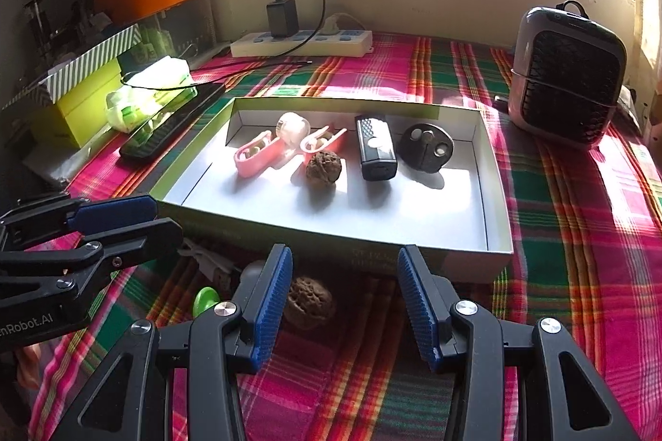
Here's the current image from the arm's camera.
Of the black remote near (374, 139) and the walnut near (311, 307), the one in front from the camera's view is the walnut.
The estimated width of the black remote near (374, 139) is 2.6 centimeters.
